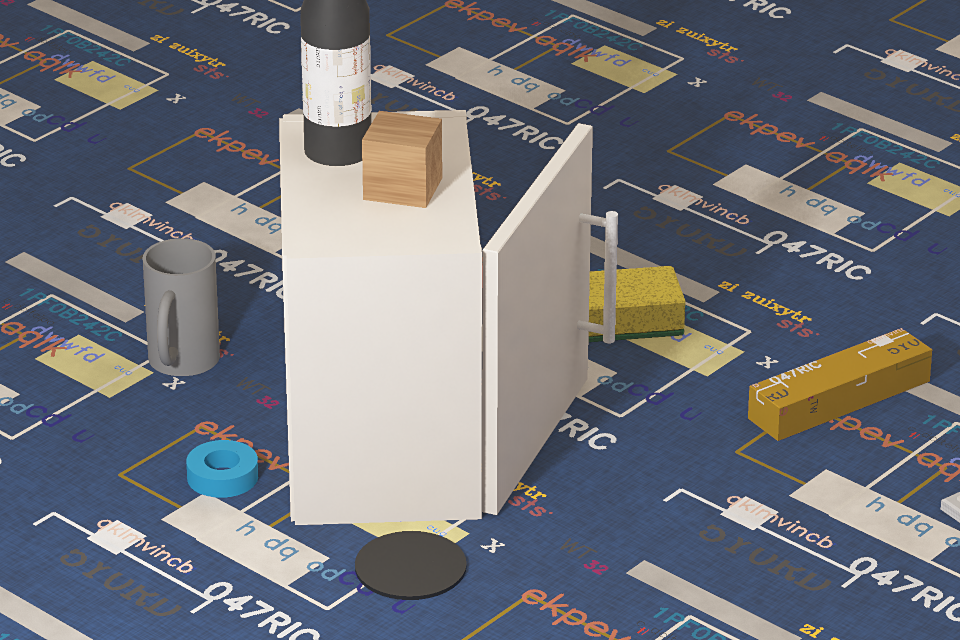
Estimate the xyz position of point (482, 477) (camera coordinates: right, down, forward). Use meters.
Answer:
(0.002, 0.138, 3.169)

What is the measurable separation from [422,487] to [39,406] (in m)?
0.403

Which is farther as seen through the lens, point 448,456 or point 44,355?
point 44,355

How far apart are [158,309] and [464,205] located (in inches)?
14.27

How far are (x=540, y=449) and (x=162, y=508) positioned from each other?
0.348 meters

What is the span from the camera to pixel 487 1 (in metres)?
4.036

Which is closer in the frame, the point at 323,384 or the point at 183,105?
the point at 323,384

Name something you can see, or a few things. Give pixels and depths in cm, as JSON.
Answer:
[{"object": "block", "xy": [402, 159], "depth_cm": 308.4}]

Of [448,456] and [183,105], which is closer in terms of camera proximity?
[448,456]

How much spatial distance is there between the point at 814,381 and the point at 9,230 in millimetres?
847

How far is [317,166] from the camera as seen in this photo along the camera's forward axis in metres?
3.165

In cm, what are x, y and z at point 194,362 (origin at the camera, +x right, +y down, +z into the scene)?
(-26.7, 4.0, 337.5)

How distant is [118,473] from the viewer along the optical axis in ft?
10.643

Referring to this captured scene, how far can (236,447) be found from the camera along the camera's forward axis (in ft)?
10.648

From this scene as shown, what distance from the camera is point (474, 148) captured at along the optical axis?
12.308 feet

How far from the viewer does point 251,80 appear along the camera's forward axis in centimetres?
387.7

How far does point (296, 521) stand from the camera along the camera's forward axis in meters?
3.174

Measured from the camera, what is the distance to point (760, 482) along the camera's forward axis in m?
3.233
